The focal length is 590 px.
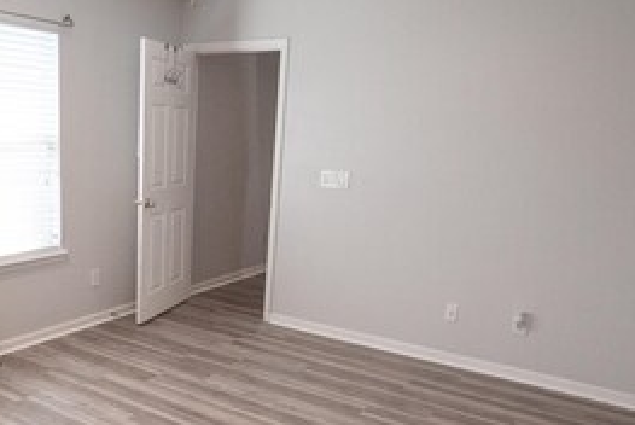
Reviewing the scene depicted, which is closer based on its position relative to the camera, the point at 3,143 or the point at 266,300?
the point at 3,143

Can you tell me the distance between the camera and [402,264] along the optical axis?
4181 mm

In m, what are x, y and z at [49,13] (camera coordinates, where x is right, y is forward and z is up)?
(-1.68, 3.55, 1.22)

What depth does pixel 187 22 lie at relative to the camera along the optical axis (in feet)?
15.7

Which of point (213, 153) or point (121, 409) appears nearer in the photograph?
point (121, 409)

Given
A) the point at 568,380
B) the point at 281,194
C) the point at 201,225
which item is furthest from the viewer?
the point at 201,225

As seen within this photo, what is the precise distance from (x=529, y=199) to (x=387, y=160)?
881 millimetres

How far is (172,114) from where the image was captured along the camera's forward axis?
4449 millimetres

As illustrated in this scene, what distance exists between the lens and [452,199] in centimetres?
402

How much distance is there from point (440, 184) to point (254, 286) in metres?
2.35

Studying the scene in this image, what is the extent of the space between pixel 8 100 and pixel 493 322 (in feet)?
10.8

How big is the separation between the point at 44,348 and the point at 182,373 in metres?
0.97

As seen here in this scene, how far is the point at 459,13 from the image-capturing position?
13.0 ft

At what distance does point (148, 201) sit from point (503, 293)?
2.41 meters

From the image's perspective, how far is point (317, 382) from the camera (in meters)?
3.52

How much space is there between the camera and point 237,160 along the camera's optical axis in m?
5.83

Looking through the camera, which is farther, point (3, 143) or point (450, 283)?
point (450, 283)

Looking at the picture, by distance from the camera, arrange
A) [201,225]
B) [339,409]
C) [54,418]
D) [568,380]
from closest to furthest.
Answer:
[54,418] < [339,409] < [568,380] < [201,225]

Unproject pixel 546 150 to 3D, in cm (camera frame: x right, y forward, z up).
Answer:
(123, 382, 31)

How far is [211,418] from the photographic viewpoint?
2862 millimetres

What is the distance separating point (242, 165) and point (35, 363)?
313 centimetres

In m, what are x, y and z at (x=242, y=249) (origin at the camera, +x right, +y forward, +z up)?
(-0.82, 6.06, -0.41)

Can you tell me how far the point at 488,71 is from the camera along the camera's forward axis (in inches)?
154
